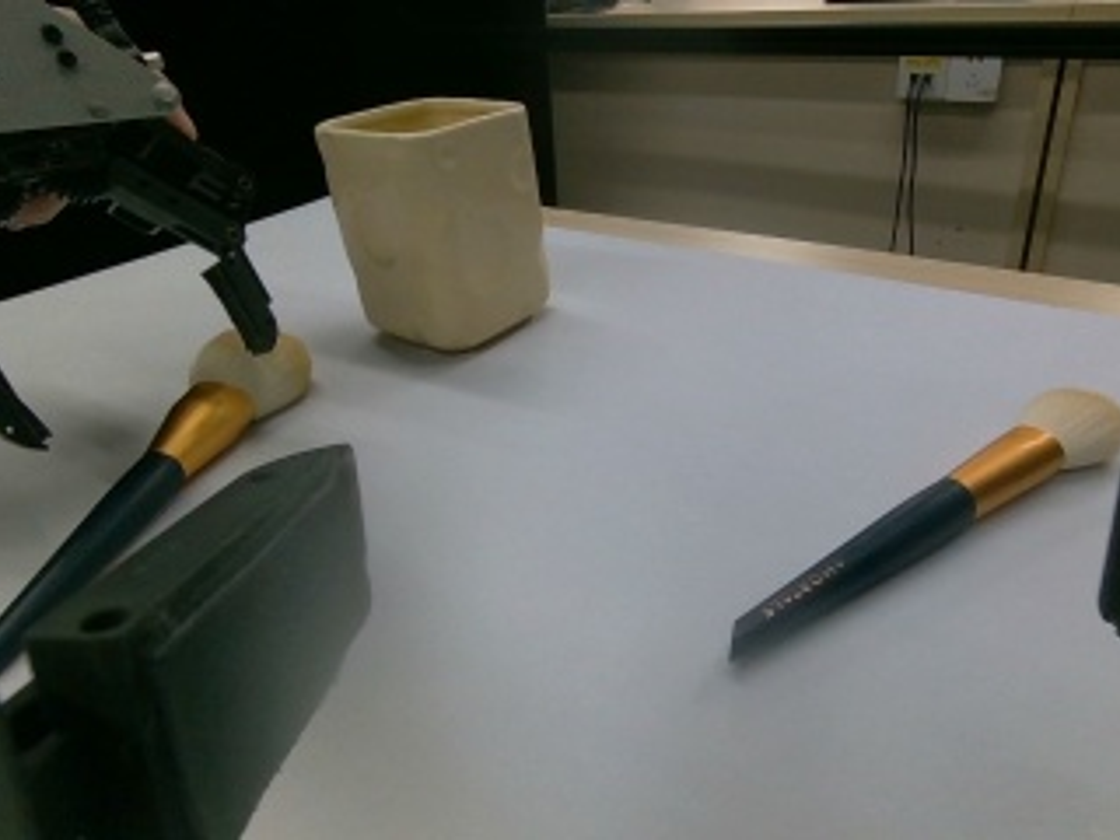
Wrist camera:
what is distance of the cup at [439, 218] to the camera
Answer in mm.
Around 344 mm.
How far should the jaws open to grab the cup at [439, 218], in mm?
My estimate is 98 mm.
